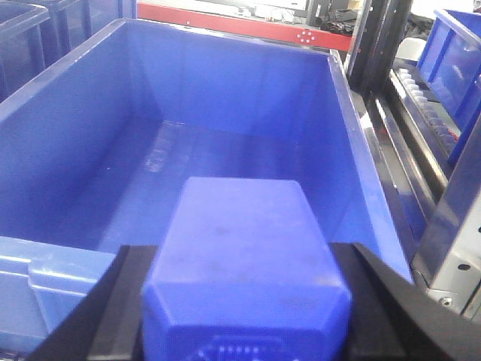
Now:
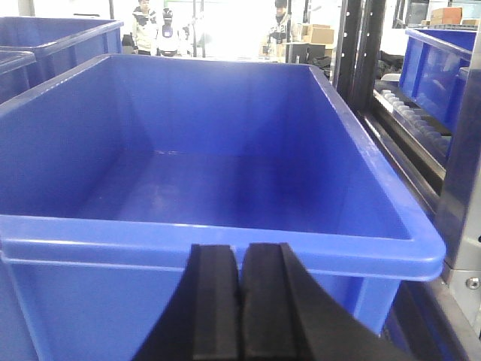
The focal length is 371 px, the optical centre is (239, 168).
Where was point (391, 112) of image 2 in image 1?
[403, 98]
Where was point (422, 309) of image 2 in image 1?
hidden
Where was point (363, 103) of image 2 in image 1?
[377, 85]
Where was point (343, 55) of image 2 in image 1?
[365, 30]
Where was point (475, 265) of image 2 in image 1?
[450, 286]
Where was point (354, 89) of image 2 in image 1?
[370, 69]
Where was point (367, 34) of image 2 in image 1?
[394, 10]
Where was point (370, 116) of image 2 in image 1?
[381, 98]
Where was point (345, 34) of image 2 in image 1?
[371, 9]
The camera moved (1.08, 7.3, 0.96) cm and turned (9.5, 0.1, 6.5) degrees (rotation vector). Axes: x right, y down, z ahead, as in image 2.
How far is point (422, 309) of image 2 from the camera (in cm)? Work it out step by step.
Same point in image 1: hidden, so can't triangulate
Depth by eye ≈ 38.3 cm
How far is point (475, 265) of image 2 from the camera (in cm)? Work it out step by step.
Same point in image 1: (450, 286)
Lens distortion: small
With the camera's turn undone = (450, 286) rotated by (-9.5, -0.1, -6.5) degrees = (479, 331)
Parallax in y = 331 - 265 = 66 px
Pixels from centre = 331 - 168 = 163 px
Depth = (focal length · move down - pixels from centre · move ahead) / parallax = (371 · 7.3 - 163 · 0.96) / 66 = (2708.3 - 156.48) / 66 = 2551.82 / 66 = 38.7 cm
